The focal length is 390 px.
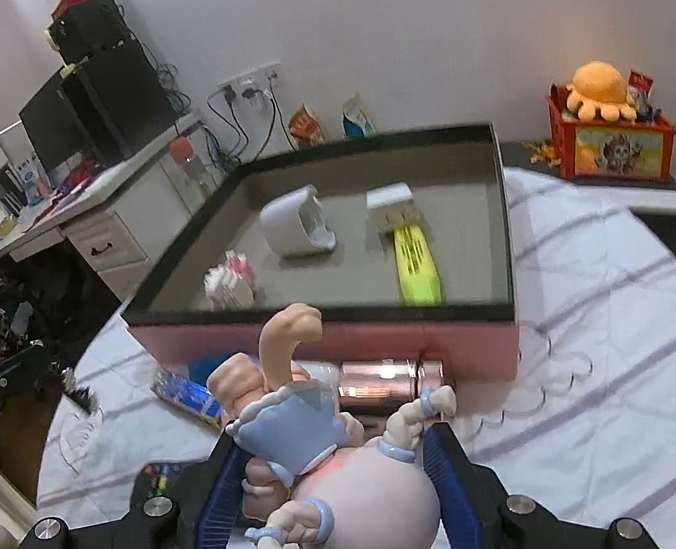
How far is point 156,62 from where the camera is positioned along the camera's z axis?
118.2 cm

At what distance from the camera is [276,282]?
33.1 cm

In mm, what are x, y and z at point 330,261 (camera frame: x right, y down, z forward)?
(-6, -11, 330)

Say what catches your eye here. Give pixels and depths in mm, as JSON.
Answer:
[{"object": "flat bar", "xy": [417, 266], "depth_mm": 268}, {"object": "small charger", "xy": [392, 207], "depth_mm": 306}, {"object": "metal cylinder", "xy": [387, 379], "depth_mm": 182}, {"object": "toy crate", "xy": [618, 148], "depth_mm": 758}, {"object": "cup-shaped holder", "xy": [296, 221], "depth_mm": 319}, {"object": "foil pack", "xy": [188, 397], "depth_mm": 252}]

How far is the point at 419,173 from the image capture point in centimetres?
37.8

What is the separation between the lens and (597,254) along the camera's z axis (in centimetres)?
24.3

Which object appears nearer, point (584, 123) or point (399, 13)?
point (584, 123)

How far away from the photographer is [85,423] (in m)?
0.279

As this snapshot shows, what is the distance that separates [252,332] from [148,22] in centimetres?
141.1

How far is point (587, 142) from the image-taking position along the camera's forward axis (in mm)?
788

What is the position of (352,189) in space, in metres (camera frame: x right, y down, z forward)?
(0.015, -0.090, 0.409)

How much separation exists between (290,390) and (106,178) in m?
1.179

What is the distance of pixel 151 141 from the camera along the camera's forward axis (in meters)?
1.139

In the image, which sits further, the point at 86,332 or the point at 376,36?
the point at 86,332

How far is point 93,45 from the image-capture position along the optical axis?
895 millimetres

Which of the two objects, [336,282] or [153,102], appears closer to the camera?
[336,282]

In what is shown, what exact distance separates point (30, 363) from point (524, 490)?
280 mm

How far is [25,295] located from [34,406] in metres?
0.677
